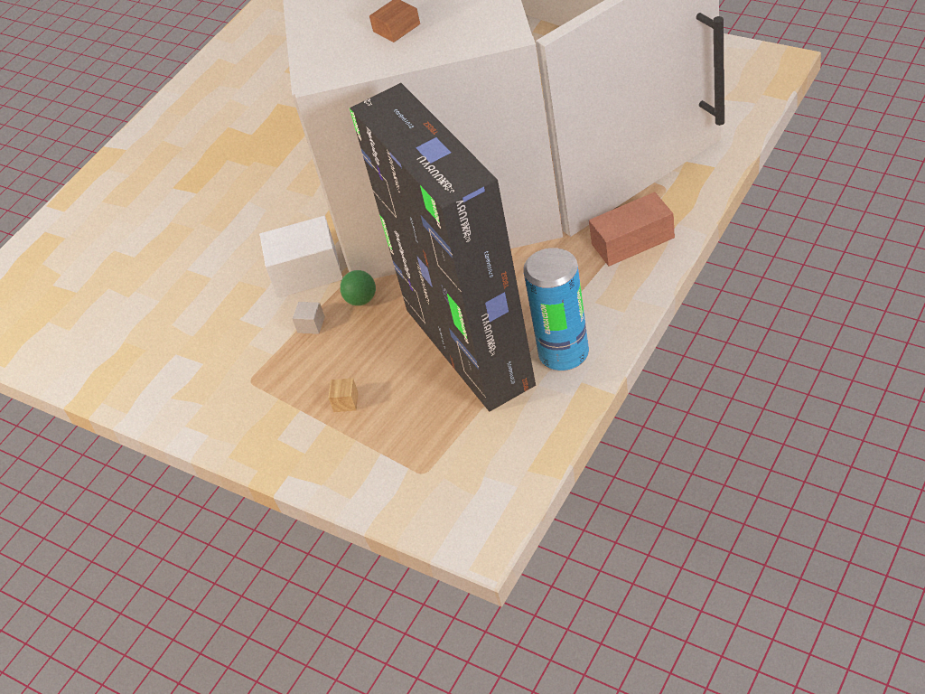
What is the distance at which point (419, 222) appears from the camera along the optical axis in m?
1.212

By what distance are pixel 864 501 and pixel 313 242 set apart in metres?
0.974

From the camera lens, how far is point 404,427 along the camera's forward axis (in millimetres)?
1339

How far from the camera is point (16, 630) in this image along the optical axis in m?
2.049

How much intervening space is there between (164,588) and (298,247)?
81.8 centimetres

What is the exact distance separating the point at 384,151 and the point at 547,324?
0.797ft

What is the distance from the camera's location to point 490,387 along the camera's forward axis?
130.9 centimetres

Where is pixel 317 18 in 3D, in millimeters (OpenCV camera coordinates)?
(-152, -344, 1376)

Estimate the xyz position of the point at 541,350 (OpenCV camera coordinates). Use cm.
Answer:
(8.1, 0.3, 134.1)

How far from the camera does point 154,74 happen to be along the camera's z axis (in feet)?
9.766

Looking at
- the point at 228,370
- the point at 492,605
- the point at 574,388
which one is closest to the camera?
the point at 574,388

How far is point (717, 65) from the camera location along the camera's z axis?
140.8 centimetres

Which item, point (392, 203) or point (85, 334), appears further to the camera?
point (85, 334)

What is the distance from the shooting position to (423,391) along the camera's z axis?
1367mm

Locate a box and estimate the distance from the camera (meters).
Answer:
[447,243], 1.161 meters

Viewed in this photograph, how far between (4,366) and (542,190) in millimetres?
640

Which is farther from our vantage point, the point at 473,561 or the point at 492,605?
the point at 492,605

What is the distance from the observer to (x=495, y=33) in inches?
51.50
